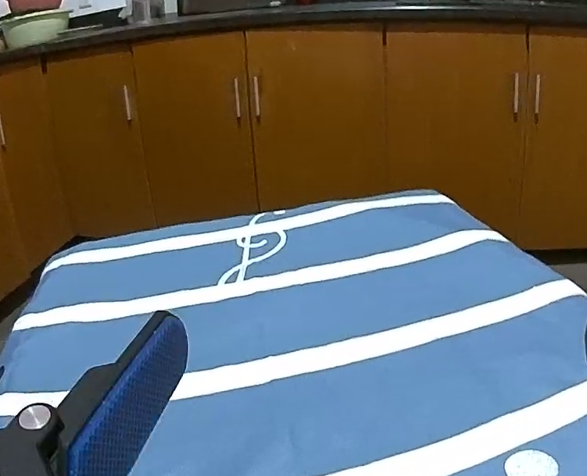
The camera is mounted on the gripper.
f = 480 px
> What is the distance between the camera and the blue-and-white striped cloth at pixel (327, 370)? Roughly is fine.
37 cm
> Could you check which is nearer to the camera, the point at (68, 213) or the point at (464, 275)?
The point at (464, 275)
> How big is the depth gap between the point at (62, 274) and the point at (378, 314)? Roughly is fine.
11 cm
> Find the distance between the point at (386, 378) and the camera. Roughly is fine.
36 cm
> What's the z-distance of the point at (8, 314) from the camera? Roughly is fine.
140 cm
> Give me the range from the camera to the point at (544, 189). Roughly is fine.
123 cm
